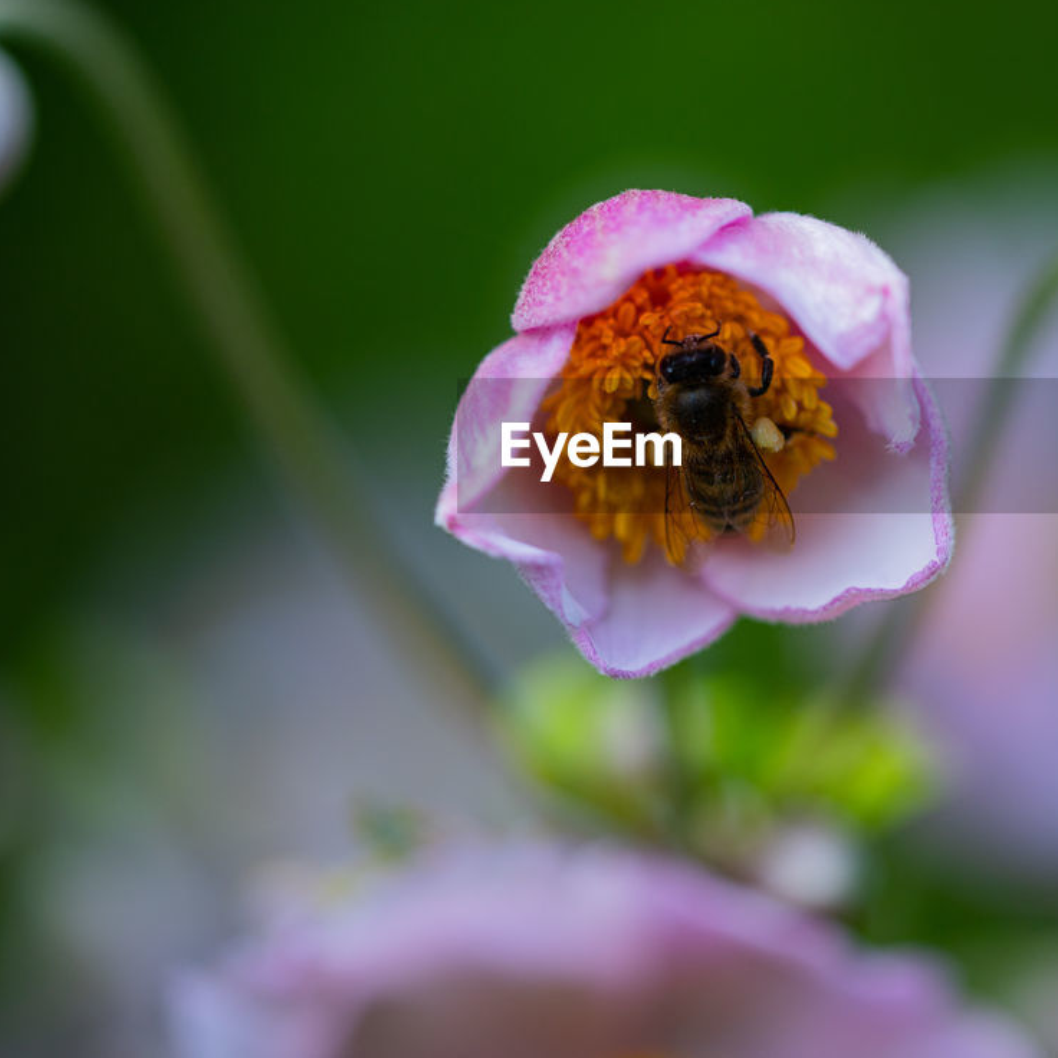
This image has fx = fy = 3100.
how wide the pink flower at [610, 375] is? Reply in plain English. Around 1.1 inches across.
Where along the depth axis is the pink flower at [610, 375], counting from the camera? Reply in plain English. That's 7.5 inches.
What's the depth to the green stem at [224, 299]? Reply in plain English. 8.8 inches or so.
